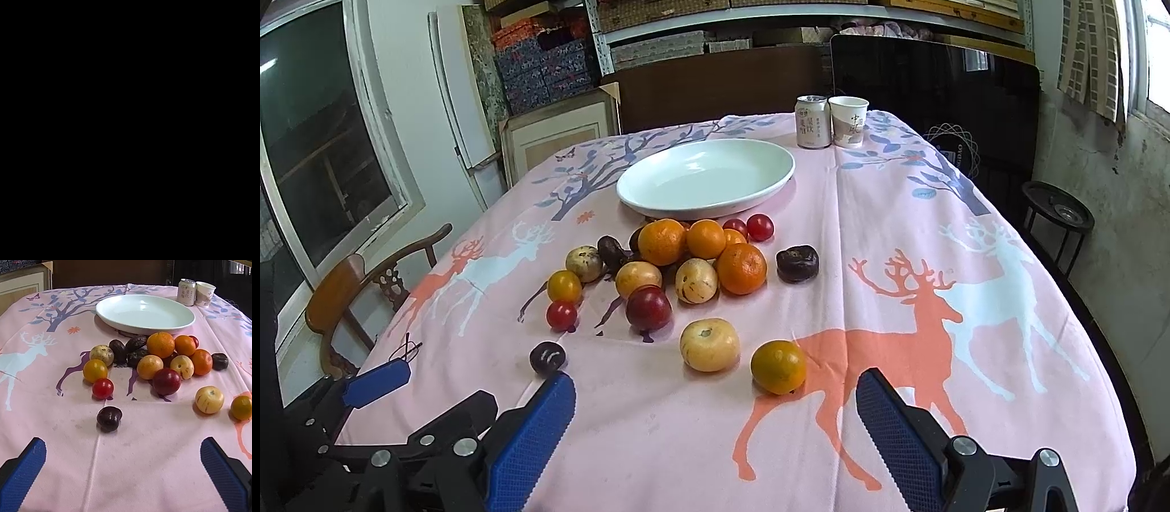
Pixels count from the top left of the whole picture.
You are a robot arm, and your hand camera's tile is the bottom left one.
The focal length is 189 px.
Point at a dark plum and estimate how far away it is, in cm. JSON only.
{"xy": [109, 418], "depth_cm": 22.4}
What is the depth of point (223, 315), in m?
0.54
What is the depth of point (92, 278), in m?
1.18
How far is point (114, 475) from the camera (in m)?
0.19
